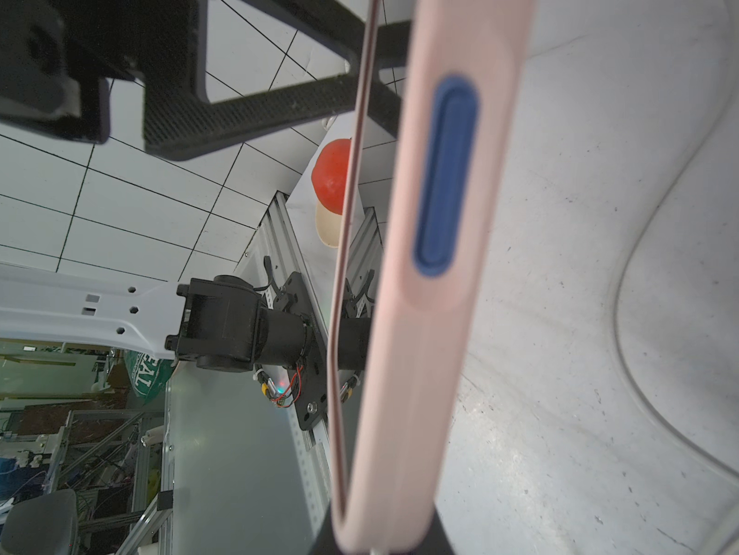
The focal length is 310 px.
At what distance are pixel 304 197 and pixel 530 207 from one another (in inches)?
15.06

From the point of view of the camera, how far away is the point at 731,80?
0.169 m

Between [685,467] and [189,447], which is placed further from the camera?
[189,447]

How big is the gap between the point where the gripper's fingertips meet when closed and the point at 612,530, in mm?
161

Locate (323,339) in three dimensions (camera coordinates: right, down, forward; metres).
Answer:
(-0.056, 0.071, 0.384)

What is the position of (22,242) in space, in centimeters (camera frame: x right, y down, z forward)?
(-52.6, -5.0, 49.1)

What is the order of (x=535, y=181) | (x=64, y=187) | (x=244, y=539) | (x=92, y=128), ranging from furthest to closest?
(x=64, y=187) > (x=244, y=539) > (x=535, y=181) > (x=92, y=128)

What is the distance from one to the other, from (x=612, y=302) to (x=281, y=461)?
385mm

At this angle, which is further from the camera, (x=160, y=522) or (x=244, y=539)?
(x=160, y=522)

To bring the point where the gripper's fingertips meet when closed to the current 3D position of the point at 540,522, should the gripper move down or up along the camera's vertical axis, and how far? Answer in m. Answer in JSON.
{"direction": "down", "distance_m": 0.088}

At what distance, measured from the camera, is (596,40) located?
23.1 cm

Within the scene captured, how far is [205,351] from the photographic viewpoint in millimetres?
289

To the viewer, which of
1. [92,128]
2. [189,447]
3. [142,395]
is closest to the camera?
[92,128]

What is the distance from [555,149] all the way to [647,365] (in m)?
0.152

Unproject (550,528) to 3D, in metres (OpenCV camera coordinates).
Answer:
(0.108, 0.139, 0.180)

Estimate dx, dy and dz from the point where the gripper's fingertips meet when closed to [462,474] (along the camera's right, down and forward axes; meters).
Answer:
(0.064, 0.084, 0.130)

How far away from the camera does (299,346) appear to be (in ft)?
1.247

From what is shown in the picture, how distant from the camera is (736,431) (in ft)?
0.453

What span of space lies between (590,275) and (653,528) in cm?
12.7

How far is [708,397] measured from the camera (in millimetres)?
147

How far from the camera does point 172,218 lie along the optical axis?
1.828 ft

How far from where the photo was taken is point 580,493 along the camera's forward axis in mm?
174

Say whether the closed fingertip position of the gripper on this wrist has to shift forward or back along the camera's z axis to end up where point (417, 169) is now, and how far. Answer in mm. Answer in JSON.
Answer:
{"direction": "back", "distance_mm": 63}

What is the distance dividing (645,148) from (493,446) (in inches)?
8.18

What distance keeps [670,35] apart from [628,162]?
3.30 inches

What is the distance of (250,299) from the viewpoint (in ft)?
1.050

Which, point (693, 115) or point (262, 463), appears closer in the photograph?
point (693, 115)
